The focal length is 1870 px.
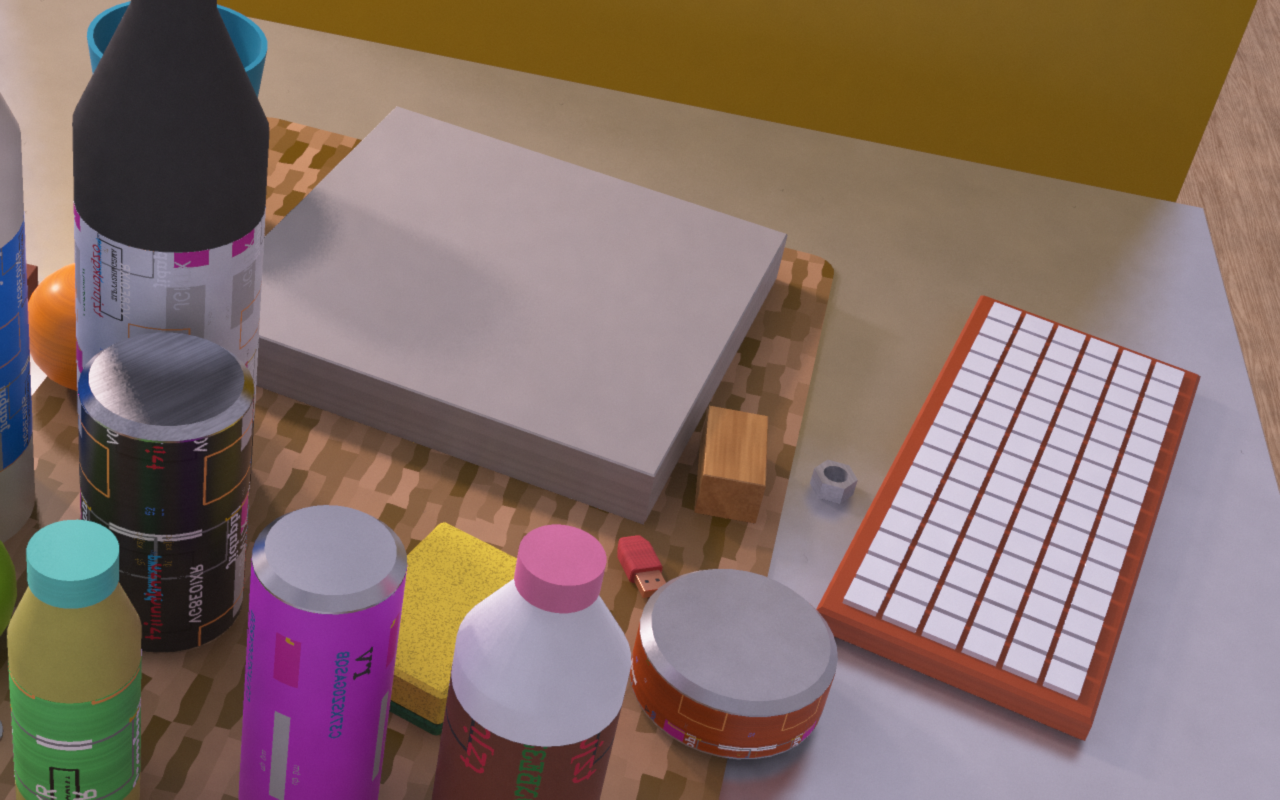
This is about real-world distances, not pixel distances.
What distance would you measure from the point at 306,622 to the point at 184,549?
125 millimetres

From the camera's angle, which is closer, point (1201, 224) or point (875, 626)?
point (875, 626)

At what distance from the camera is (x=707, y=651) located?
0.776 metres

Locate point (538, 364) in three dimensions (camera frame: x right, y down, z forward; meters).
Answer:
(-0.050, -0.017, 0.917)

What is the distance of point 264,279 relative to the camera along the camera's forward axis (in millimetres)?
934

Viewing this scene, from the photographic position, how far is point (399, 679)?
753 mm

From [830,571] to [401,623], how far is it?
219mm

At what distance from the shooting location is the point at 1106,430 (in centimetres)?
98.2

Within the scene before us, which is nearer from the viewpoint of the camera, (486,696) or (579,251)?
(486,696)

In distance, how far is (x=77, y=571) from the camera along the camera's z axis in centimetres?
62.5

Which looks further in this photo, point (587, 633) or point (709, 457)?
point (709, 457)

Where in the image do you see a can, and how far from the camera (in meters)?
(732, 663), 0.773 meters

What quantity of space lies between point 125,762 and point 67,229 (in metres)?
0.402

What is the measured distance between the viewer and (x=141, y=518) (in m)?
0.720

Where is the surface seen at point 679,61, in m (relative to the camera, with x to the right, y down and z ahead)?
(0.027, -0.236, 1.304)

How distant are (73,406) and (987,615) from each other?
1.432 feet

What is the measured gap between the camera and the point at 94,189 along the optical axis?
0.727 metres

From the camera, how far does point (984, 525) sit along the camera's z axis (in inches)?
35.58
